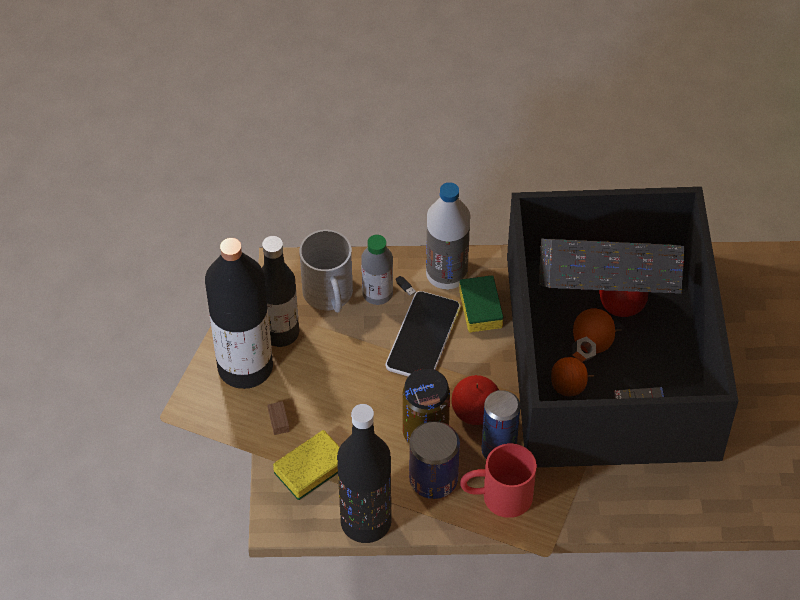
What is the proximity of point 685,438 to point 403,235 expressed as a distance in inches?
52.31

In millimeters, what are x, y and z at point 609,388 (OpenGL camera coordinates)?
(327, -138, -2976)

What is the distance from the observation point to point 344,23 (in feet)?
14.490

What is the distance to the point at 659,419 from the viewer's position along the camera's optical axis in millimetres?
2797

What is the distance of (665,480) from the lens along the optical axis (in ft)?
9.462

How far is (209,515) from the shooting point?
3.664 m

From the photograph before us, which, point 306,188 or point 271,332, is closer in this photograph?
point 271,332

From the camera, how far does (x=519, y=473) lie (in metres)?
2.871

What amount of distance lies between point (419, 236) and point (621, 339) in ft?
3.576

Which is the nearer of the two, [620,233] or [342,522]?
[342,522]

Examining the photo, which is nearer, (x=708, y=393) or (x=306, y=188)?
(x=708, y=393)

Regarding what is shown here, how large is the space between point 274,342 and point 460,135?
1319 mm

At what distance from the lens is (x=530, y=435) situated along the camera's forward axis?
2819 mm

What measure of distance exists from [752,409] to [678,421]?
0.678 ft

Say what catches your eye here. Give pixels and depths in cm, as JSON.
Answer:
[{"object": "bottle", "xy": [377, 271], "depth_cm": 300.0}]

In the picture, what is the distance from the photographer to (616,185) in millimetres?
4136

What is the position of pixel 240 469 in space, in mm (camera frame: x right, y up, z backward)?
(-312, -331, -3723)

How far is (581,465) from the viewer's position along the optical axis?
2.896 metres
